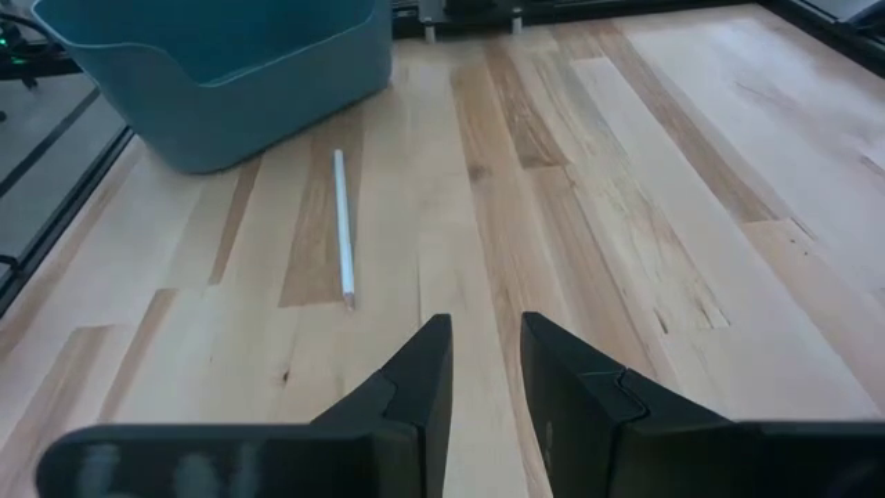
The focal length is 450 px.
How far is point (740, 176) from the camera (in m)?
0.342
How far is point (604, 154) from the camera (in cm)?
37.3
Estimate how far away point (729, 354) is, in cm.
24.2
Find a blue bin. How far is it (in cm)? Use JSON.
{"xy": [188, 49], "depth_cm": 46.1}
